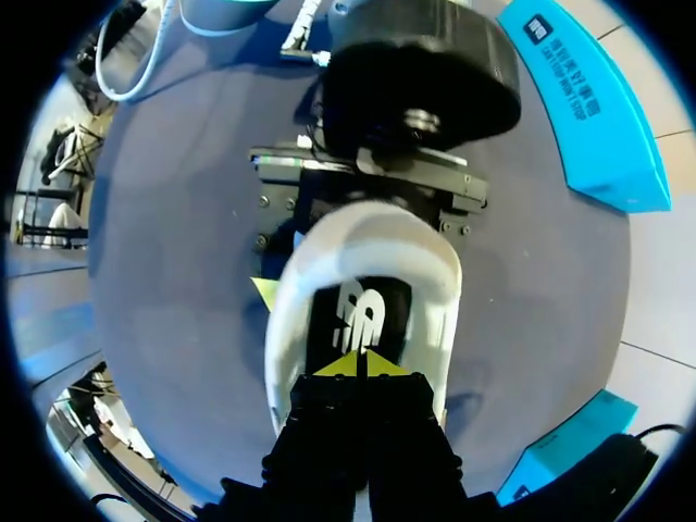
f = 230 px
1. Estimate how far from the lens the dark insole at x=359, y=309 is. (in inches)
5.2
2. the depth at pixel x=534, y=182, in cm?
18.3
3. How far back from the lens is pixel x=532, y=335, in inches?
7.6
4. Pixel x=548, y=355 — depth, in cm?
20.1
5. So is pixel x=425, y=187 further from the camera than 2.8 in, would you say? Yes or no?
Yes
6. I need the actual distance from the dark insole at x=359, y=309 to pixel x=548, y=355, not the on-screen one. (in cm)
25.8
